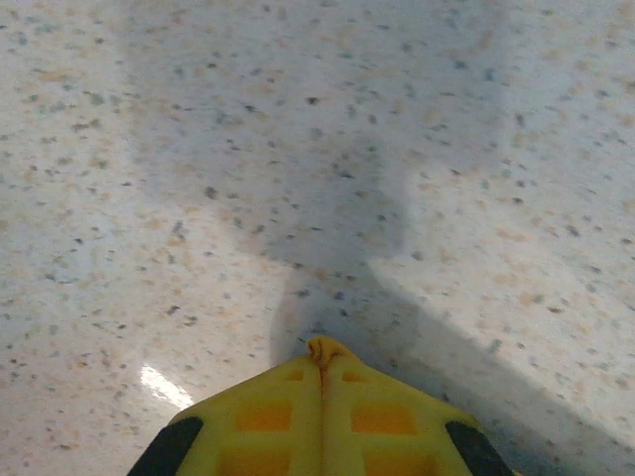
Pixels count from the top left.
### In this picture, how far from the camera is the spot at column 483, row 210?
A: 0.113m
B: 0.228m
A

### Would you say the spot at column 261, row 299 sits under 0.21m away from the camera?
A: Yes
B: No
A

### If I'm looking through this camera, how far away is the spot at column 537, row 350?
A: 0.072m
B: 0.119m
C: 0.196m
B

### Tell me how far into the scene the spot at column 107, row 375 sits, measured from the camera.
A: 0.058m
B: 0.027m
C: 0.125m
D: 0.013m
C

